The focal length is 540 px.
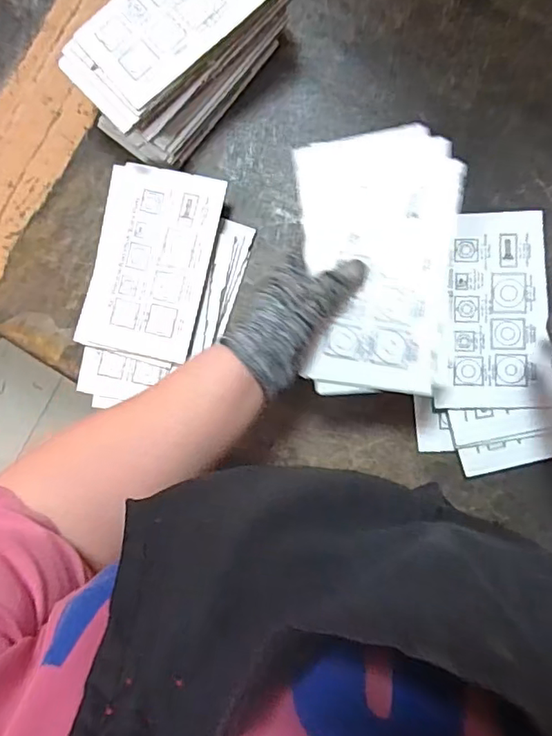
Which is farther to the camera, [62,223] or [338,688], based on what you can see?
[62,223]

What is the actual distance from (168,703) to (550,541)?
0.396 m

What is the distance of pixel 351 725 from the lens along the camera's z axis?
165mm

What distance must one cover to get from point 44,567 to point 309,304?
0.720 ft

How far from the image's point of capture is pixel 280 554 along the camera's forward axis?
213 mm

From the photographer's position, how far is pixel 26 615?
218 mm

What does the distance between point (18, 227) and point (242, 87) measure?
10.19 inches

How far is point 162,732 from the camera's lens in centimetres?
14.6

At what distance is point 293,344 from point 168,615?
21.5 cm

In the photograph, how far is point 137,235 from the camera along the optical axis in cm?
48.4

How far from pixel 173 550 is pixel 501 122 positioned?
457 mm

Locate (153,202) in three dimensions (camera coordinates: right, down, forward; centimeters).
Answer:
(-11.1, -14.9, 48.5)

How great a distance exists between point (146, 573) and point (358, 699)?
0.084 m

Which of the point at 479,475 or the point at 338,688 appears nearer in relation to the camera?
the point at 338,688

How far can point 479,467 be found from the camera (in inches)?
18.22

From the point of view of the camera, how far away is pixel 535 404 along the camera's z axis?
0.454m

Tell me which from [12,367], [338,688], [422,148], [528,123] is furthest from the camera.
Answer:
[12,367]

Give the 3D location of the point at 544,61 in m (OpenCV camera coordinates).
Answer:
(0.237, -0.271, 0.479)

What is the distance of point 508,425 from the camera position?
1.505 feet

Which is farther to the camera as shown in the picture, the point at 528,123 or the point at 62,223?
the point at 62,223

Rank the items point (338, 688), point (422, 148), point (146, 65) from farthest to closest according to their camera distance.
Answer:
point (146, 65) → point (422, 148) → point (338, 688)

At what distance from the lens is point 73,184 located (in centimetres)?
52.5

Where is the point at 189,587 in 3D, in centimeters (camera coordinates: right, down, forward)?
(-3.1, 7.8, 19.5)
